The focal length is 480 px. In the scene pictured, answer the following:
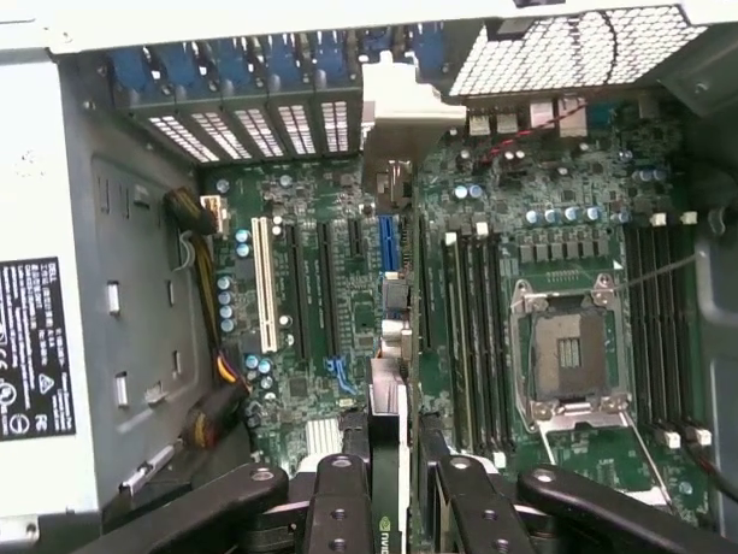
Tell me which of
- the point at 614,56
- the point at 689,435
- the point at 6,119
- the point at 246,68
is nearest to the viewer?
the point at 6,119

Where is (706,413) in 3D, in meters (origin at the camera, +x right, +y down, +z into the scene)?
(0.228, 0.092, 0.318)

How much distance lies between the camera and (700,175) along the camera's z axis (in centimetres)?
31.1

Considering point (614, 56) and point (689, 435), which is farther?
point (689, 435)

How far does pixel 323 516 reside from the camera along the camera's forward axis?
0.269 feet

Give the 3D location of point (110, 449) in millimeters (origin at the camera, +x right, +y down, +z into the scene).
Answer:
(-100, 67, 179)

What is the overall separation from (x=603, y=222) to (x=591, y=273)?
0.118 ft

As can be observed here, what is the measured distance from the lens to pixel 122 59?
187mm

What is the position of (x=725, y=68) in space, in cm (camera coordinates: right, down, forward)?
(17.7, -10.3, 23.7)

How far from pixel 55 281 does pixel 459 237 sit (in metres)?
0.221

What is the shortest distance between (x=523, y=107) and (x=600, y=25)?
91mm

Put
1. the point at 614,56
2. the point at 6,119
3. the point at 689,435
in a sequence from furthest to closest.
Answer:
1. the point at 689,435
2. the point at 614,56
3. the point at 6,119

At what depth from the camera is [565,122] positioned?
0.291m

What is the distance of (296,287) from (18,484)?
176 mm

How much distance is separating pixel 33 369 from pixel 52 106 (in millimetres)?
94

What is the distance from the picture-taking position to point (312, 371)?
1.022 ft

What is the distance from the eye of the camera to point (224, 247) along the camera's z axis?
31.1cm

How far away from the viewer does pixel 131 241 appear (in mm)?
214

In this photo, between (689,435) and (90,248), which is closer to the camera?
(90,248)

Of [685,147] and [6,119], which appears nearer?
[6,119]

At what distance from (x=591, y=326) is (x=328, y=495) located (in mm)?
275

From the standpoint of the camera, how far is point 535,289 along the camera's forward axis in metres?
0.317

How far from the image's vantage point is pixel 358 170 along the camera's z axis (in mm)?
316
